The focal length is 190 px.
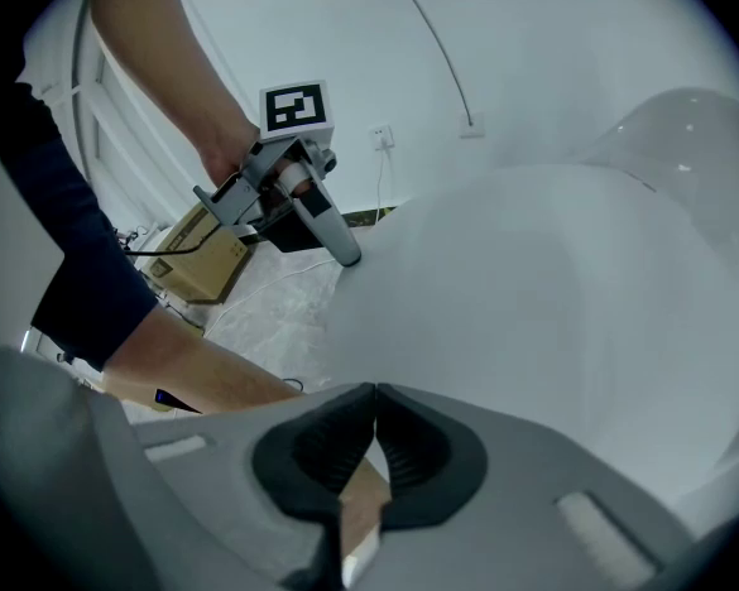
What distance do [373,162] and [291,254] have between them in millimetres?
745

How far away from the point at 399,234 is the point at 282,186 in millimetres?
129

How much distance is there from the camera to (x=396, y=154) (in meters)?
0.68

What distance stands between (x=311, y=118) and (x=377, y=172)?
771mm

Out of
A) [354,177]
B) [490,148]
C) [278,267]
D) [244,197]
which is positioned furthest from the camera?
[278,267]

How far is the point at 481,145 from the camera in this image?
20.91 inches

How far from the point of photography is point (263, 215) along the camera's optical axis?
0.17 m

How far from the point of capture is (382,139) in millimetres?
637

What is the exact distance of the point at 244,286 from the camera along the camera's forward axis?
1.19 m

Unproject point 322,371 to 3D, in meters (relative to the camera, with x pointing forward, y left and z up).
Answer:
(0.660, 0.170, -0.278)

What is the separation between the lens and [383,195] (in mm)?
856

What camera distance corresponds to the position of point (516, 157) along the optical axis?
1.667ft

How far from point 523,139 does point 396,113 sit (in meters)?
0.48

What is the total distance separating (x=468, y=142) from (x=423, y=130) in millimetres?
171

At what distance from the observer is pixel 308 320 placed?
0.81 m

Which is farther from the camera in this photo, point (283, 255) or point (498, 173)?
point (283, 255)

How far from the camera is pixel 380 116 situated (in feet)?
1.84

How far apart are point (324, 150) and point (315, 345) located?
0.68 metres

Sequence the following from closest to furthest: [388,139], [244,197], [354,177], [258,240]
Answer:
[244,197], [388,139], [354,177], [258,240]

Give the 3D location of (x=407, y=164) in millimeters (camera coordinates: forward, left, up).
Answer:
(697, -157, 551)

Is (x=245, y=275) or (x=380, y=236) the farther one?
(x=245, y=275)

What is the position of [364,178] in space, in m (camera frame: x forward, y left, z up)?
(0.812, 0.027, 0.550)
